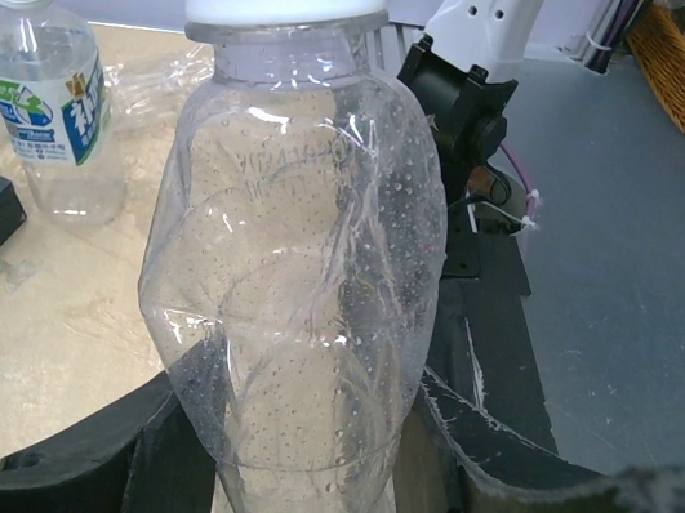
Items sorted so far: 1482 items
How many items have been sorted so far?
1482 items

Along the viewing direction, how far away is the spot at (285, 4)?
Depth: 74 mm.

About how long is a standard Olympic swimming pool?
50 metres

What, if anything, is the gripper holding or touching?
It appears to be holding a clear, crumpled plastic bottle with a white cap.

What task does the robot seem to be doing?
It seems to be picking up or moving empty plastic bottles.

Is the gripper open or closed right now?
Partly closed, around an object

